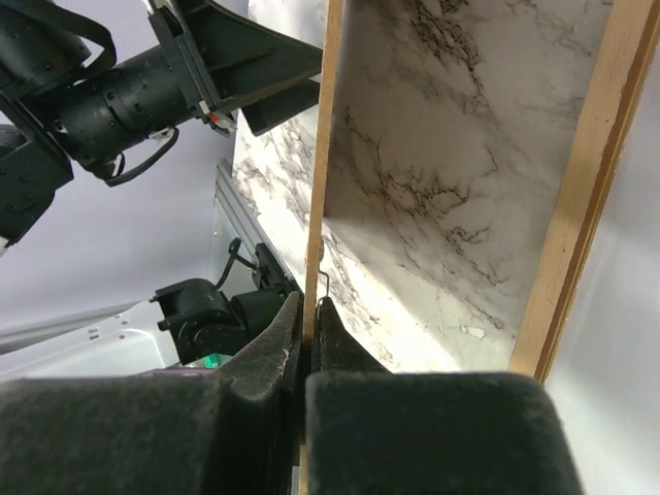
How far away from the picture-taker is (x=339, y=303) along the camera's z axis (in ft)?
1.341

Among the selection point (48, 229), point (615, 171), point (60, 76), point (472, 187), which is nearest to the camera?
point (615, 171)

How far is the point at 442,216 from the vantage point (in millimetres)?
274

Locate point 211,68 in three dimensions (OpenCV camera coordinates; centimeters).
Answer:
(-7.9, -11.9, 26.3)

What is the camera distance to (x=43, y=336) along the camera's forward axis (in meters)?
0.666

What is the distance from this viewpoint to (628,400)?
19.1cm

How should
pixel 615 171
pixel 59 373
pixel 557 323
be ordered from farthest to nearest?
pixel 59 373
pixel 557 323
pixel 615 171

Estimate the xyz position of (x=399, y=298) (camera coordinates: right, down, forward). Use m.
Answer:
(0.054, 0.039, 0.328)

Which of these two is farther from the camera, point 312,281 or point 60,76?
point 60,76

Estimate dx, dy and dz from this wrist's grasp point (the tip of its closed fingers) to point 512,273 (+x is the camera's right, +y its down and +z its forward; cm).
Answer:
(11.0, -0.6, 8.6)

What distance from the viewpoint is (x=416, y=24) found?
10.51 inches

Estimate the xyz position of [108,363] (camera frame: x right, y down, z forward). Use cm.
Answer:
(-22.0, 11.1, 39.3)

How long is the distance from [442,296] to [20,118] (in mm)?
317

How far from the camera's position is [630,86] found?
16.0 centimetres

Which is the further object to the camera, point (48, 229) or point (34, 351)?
point (48, 229)

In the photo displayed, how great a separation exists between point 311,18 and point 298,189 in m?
0.167

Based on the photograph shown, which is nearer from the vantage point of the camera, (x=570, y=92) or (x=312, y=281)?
(x=312, y=281)

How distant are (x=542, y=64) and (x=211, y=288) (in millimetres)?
385

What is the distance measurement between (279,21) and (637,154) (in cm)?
37.2

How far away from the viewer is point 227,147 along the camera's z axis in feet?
2.171

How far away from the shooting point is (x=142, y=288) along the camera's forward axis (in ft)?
2.482

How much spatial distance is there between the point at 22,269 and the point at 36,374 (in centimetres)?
34.2

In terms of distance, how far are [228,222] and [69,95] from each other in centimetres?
38.4

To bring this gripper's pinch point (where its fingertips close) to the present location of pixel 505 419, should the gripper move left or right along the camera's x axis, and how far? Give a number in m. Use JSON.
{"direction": "right", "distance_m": 0.019}

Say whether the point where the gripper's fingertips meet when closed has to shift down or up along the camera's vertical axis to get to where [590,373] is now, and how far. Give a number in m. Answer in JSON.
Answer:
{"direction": "down", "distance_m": 0.044}

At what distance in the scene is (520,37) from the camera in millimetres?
209

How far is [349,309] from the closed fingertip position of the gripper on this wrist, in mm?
250
